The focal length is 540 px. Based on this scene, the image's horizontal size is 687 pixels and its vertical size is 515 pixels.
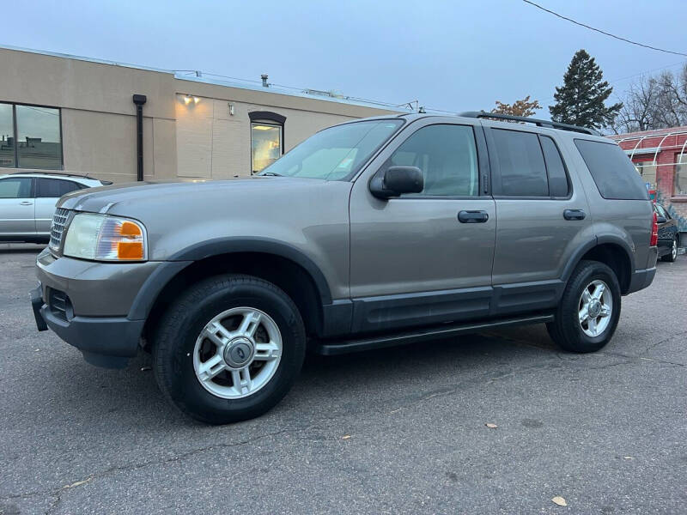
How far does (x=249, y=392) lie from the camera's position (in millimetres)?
3143

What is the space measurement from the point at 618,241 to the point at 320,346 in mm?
3047

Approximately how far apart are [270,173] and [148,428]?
81.8 inches

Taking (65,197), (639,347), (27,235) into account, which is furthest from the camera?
(27,235)

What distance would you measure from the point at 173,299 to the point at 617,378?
3300mm

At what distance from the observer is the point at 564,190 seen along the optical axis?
4.60 m

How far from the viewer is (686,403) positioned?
3631mm

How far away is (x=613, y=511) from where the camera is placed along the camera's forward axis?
235 cm

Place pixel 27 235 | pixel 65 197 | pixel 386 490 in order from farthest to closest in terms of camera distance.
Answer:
pixel 27 235 > pixel 65 197 > pixel 386 490

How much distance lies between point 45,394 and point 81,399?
282mm

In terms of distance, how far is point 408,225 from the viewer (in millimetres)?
3598

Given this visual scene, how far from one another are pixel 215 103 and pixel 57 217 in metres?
14.2

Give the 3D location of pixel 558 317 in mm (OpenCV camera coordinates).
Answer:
(1849, 513, 4656)

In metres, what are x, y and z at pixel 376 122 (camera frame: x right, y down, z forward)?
(0.25, -1.02, 4.07)

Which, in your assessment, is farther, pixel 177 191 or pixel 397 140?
pixel 397 140

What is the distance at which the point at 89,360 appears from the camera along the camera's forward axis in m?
2.93

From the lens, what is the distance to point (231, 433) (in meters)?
3.03

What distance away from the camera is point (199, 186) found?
3.13m

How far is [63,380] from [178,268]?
1.62 metres

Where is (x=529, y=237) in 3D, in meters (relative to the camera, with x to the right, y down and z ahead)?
(1.45, -0.16, 4.24)

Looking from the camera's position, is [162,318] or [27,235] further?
[27,235]

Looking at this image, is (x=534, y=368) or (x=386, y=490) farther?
(x=534, y=368)

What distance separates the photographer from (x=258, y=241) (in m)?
3.06
